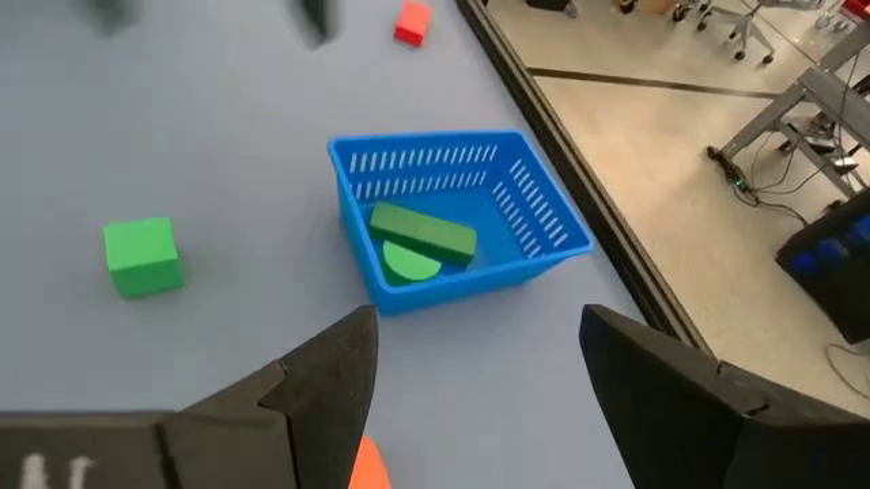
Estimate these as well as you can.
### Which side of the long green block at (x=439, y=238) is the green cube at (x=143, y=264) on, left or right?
Left

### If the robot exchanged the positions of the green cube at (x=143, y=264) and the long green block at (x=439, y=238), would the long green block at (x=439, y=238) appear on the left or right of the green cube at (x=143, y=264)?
Left

